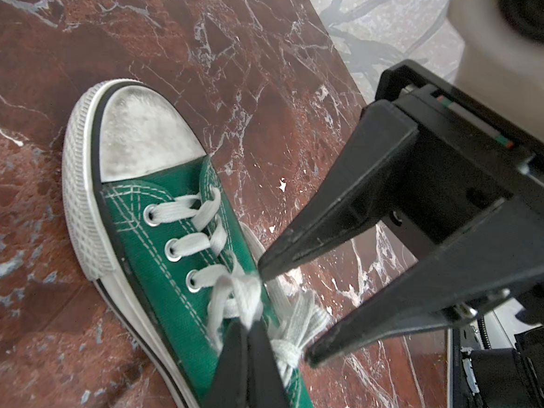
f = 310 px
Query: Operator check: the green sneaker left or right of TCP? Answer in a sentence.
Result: It's left for the green sneaker.
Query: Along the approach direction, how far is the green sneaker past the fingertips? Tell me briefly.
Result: Approx. 0.052 m.
